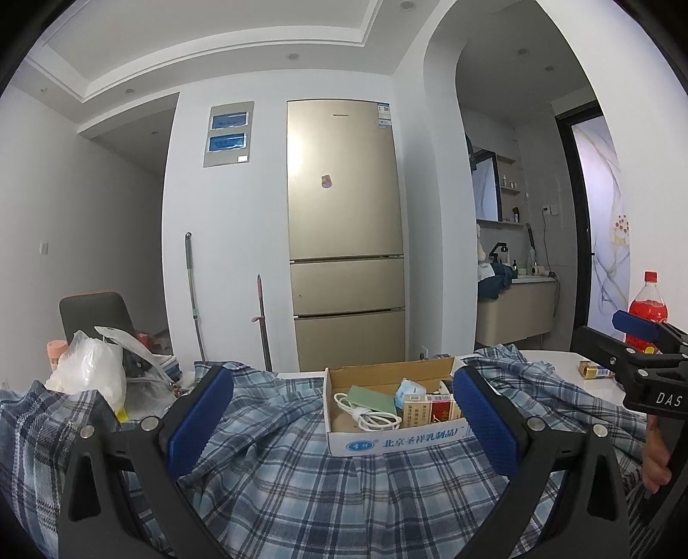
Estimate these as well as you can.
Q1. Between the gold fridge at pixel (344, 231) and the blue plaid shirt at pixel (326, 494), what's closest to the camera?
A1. The blue plaid shirt.

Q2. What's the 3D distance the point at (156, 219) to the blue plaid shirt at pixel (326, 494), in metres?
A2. Around 4.10 meters.

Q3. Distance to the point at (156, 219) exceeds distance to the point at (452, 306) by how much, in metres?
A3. Around 1.65 meters.

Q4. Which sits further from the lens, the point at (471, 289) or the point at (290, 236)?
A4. The point at (471, 289).

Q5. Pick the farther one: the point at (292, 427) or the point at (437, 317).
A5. The point at (437, 317).

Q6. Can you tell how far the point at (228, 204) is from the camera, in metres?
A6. Around 1.55 meters.

